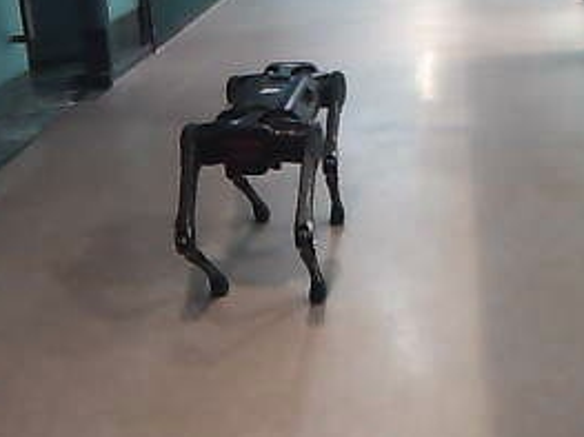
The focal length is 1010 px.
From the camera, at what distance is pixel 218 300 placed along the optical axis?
7.900 ft

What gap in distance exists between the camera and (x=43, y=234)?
9.325 feet

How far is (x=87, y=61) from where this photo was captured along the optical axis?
13.728ft

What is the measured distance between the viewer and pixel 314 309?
2334mm

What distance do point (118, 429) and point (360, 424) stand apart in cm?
45.3

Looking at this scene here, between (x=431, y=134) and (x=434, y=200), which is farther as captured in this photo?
(x=431, y=134)

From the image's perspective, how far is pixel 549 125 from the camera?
3.508m

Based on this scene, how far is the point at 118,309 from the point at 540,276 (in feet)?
3.310

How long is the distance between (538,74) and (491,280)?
1.939m

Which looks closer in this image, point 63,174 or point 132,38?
point 63,174

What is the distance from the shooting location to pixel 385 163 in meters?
3.250

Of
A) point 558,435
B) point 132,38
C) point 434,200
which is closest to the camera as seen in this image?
point 558,435

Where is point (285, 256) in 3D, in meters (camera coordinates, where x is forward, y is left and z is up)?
(2.619, 0.017, -0.097)

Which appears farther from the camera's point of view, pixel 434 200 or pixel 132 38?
pixel 132 38

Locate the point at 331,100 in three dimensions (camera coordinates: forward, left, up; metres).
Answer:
(2.610, -0.104, 0.307)

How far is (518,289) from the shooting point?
237.3 centimetres

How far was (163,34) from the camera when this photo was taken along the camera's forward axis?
16.138 feet

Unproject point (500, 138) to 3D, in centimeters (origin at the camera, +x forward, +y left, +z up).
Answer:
(340.7, -71.3, 27.3)

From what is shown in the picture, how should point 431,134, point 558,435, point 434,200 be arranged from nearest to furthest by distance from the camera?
point 558,435 → point 434,200 → point 431,134

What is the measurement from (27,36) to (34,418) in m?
1.909

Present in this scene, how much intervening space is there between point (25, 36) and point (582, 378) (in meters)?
2.342

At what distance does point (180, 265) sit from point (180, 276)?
7.5 centimetres

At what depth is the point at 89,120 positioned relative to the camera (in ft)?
12.623
